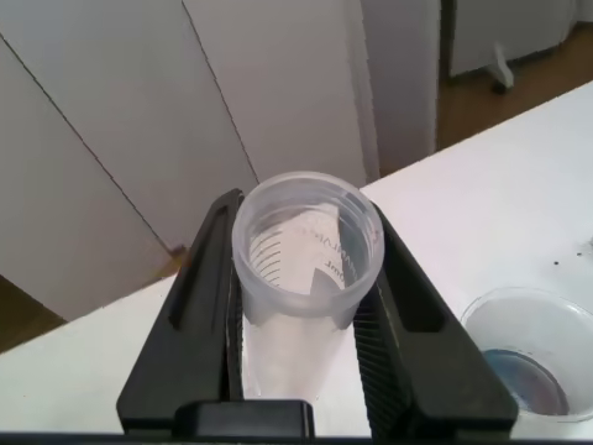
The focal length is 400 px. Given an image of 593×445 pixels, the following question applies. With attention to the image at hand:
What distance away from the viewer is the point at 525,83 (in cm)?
157.4

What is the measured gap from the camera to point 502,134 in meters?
0.488

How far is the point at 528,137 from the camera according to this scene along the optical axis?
47.5 centimetres

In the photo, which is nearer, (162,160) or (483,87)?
(162,160)

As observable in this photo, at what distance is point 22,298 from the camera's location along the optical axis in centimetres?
166.4

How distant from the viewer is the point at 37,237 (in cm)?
104.5

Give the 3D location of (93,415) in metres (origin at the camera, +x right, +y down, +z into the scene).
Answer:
(-0.209, 0.199, 0.388)

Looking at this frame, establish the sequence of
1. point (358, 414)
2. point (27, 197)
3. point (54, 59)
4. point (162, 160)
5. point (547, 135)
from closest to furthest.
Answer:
point (358, 414)
point (547, 135)
point (54, 59)
point (27, 197)
point (162, 160)

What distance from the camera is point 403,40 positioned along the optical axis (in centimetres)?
106.6

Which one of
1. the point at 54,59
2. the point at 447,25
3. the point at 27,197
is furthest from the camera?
the point at 447,25

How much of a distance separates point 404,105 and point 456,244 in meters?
0.905

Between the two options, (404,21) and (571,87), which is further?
(571,87)

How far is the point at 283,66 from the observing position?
0.965 m

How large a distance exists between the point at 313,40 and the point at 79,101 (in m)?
0.594

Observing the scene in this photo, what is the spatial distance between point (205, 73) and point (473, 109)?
3.401 ft

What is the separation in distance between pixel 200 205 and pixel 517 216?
105.3cm

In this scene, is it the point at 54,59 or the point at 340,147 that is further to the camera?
the point at 340,147

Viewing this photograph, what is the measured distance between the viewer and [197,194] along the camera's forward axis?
4.211 feet

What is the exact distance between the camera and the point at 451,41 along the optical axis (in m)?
1.525

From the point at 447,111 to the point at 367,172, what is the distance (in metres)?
0.644

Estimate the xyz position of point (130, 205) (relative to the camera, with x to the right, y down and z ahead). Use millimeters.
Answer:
(-522, -52, 1205)

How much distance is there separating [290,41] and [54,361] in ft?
2.562

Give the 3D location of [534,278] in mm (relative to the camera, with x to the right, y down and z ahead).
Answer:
(207, 49, 372)
